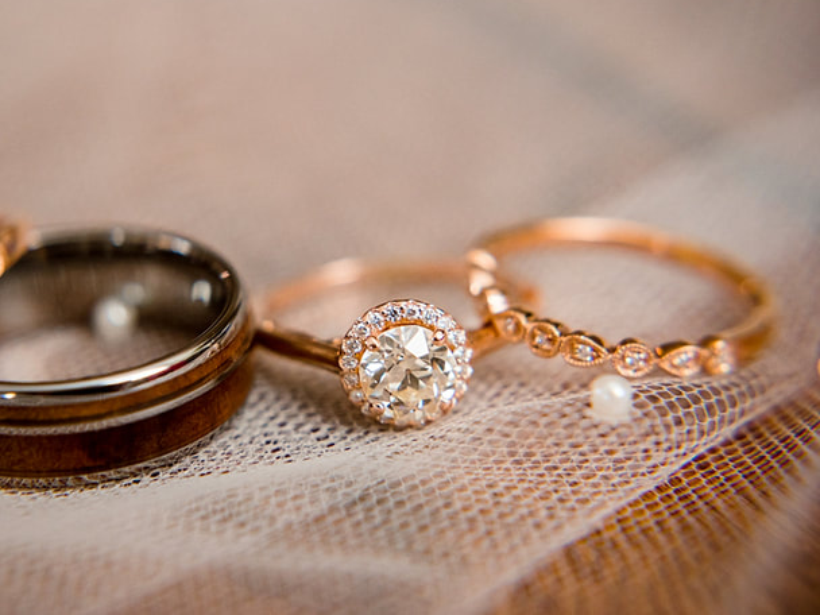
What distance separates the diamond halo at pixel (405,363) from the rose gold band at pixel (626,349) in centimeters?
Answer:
1.3 centimetres
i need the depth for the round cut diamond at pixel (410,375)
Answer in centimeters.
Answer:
8.1 centimetres
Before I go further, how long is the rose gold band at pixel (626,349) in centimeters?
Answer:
1.9 centimetres
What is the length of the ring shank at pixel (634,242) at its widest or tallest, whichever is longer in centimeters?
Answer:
2.1 centimetres
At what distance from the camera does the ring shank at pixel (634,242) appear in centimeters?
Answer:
10.5 centimetres
